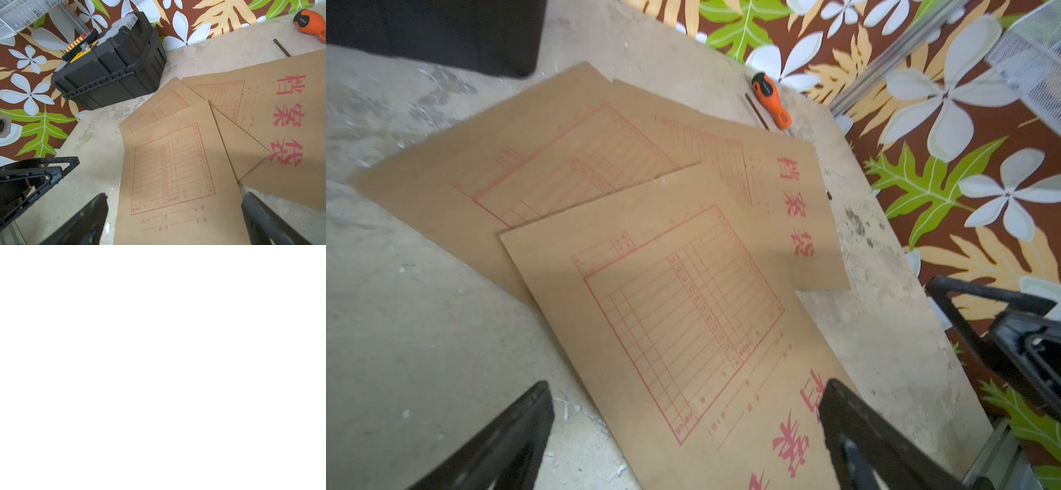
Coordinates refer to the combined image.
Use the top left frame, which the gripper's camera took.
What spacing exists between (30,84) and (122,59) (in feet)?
1.48

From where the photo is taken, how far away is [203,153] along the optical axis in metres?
0.25

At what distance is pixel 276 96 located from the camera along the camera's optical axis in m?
0.23

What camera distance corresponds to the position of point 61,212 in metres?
0.39

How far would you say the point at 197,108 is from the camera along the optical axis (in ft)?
1.05

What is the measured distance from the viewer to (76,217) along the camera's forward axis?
76mm

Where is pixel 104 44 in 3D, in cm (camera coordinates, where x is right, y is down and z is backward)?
(-15.1, -19.4, -37.7)

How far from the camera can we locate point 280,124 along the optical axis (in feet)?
0.68

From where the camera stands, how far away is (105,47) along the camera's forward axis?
379 millimetres

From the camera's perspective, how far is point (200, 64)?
422mm

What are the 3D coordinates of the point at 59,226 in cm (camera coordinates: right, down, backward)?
(-25.7, 24.2, -36.7)

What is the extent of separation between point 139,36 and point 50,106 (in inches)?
19.61

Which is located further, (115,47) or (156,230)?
(115,47)

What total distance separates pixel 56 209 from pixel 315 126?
0.60 m

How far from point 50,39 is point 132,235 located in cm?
76.8

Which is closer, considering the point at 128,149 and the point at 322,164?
the point at 322,164

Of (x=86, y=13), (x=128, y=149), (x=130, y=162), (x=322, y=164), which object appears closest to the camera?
(x=322, y=164)
